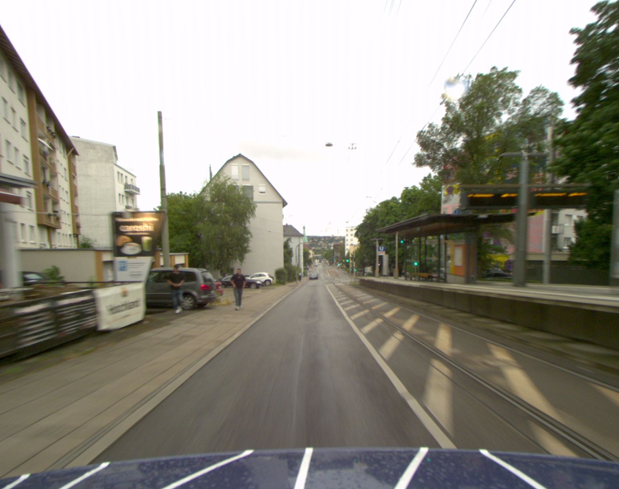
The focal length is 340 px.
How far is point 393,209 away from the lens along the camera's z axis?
66648 mm

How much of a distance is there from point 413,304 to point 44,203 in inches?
1341

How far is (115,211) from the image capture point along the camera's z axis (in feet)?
183

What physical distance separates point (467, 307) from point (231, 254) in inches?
1226

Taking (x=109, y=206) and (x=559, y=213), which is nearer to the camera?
(x=559, y=213)

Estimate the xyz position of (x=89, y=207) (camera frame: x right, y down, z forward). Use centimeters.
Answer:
(-3460, -564, 5432)

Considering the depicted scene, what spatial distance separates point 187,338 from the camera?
8.58 metres

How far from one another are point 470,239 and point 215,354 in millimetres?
11268

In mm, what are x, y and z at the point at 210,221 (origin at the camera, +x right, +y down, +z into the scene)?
(-10983, -2411, 38151)

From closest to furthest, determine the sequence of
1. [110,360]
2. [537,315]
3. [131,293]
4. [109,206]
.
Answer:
[110,360] → [131,293] → [537,315] → [109,206]

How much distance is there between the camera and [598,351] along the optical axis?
19.2 ft

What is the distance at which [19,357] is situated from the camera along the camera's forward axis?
5.20 m

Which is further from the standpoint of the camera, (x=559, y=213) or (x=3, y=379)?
(x=559, y=213)

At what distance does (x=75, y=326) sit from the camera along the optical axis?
6447mm

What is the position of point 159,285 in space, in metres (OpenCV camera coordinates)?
(-5.88, 1.63, 13.22)

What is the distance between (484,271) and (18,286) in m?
33.3

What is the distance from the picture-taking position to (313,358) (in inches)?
333

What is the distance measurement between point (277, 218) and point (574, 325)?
4137 centimetres

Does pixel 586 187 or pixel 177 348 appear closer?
pixel 177 348

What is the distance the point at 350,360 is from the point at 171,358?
4085 mm

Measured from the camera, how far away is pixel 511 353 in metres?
7.97

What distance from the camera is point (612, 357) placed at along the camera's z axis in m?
5.58

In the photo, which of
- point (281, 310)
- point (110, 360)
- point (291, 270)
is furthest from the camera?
point (291, 270)
